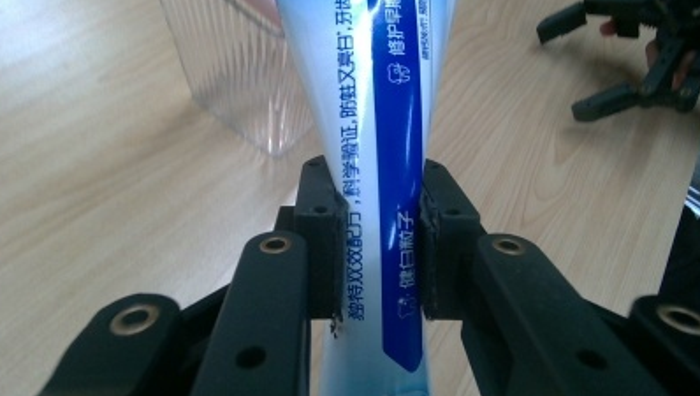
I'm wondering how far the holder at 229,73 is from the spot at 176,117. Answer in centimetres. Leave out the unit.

7.3

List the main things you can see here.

Blue and white tube, black gripper jaws, clear ribbed container, wood-grain tabletop, another black gripper

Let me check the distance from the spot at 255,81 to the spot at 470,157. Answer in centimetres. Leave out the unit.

17.0

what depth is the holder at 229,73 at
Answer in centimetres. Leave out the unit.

20.7

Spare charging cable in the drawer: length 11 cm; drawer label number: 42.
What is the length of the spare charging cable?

11 cm

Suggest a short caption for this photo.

Robot gripper holding a blue and white tube

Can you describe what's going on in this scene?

A black gripper holds a blue and white tube with Chinese writing on it over a wood-grain surface. A clear ribbed plastic container stands behind it, and part of another black mechanical gripper shows at the upper right.

